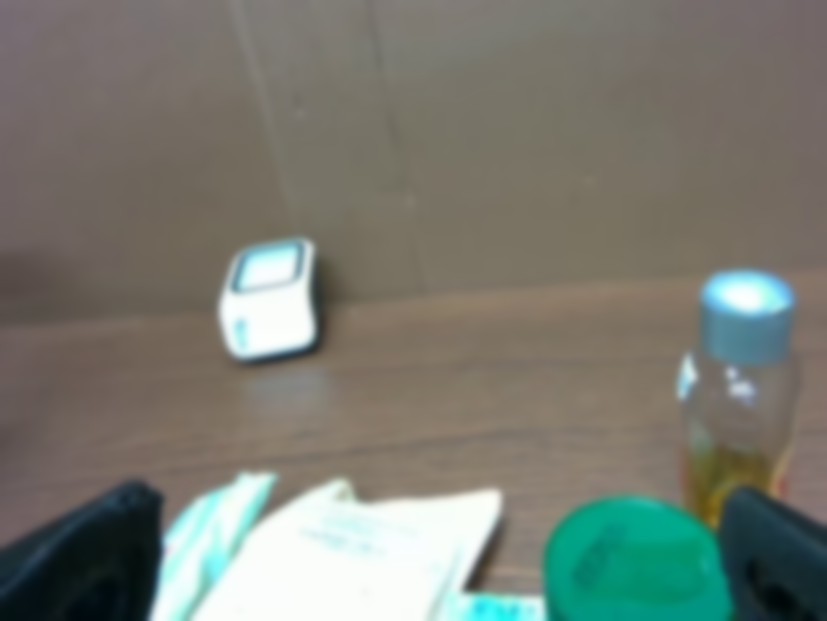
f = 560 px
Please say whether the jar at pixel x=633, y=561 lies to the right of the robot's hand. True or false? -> True.
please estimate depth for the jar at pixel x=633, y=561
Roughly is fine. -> 19 centimetres.
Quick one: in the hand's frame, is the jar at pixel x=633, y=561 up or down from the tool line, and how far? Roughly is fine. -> Down by 9 centimetres.
